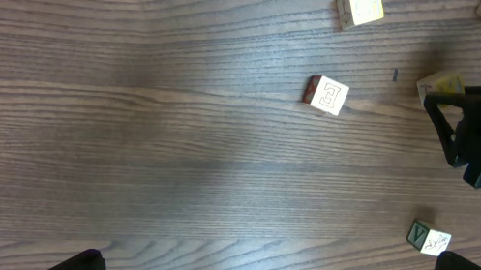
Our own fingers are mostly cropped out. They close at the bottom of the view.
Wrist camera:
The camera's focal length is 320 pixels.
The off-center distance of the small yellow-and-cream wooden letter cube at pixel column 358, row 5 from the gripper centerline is 8.5 cm to the right.
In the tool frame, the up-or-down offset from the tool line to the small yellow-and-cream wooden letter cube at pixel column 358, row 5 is 7.1 cm up.
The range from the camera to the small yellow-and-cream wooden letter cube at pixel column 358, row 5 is 28.4 cm.
